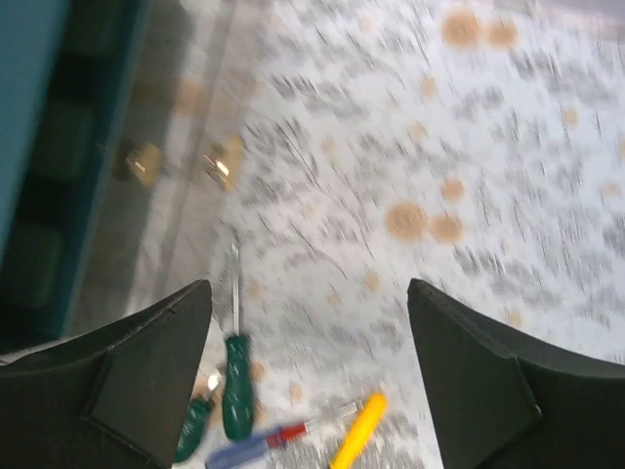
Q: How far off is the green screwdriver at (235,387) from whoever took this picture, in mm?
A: 355 mm
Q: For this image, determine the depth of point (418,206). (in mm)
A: 374 mm
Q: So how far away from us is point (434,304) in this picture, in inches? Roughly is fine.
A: 5 in
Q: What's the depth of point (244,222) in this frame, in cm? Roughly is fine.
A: 39 cm
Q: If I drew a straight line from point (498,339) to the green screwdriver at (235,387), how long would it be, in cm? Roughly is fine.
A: 31 cm
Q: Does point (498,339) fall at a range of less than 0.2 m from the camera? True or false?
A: true
